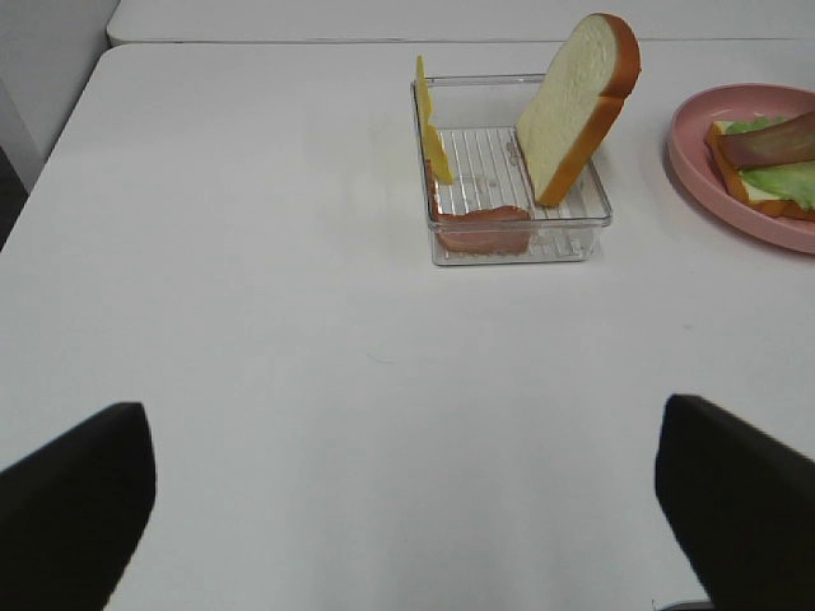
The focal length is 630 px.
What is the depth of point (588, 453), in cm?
38.0
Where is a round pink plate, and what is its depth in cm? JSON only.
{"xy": [748, 101], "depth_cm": 59.7}
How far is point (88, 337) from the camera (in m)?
0.427
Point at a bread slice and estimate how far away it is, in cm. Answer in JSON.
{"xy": [592, 73], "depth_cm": 46.5}
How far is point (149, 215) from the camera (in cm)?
50.5
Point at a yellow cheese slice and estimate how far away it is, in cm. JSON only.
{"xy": [431, 140], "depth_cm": 52.1}
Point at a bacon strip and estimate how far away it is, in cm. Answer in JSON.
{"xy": [785, 143], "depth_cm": 51.2}
